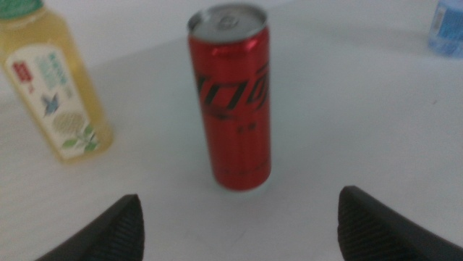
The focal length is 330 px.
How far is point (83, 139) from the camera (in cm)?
32.8
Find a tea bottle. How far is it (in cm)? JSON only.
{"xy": [53, 86], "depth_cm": 28.3}
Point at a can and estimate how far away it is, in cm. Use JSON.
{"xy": [233, 98], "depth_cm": 22.1}
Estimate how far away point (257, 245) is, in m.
0.252
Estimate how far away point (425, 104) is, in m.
0.358
